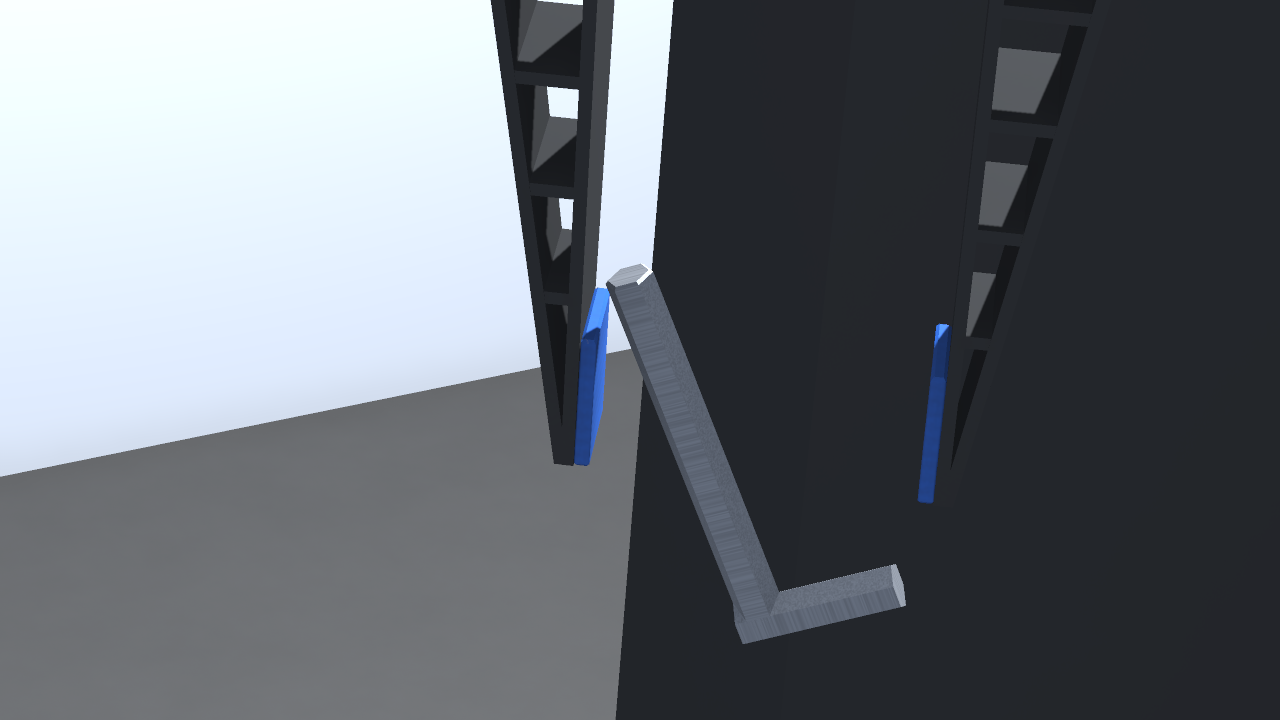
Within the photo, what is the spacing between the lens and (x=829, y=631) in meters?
1.08

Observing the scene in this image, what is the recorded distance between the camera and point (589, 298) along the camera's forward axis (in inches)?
23.32

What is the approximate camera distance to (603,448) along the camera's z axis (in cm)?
293.2

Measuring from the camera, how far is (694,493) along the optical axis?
60.2 cm

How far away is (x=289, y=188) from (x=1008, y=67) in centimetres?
229.8

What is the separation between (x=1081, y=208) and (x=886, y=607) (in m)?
0.47

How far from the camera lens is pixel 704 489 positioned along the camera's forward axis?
0.60 meters

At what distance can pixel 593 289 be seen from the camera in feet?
1.96

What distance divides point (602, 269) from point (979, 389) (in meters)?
2.45

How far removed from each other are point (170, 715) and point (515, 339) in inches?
21.18

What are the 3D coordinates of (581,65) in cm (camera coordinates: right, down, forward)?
(-0.8, -4.1, 55.9)

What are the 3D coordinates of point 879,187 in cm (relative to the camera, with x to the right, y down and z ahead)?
(6.1, -4.4, 101.4)

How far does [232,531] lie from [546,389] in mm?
2222

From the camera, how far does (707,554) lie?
1.09 m

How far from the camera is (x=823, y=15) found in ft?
3.26

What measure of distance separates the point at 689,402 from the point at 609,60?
53mm

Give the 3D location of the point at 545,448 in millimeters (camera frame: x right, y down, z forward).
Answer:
(-70, 65, 2926)

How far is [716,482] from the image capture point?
0.60 meters
